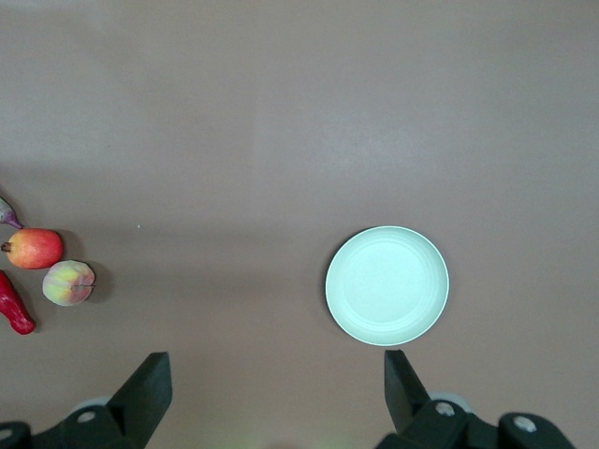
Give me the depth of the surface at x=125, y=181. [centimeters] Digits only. 66
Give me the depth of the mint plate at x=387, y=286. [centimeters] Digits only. 67
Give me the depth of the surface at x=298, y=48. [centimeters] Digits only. 62
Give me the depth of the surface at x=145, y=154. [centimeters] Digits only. 65
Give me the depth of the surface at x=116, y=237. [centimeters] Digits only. 67
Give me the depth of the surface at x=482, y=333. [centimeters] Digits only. 68
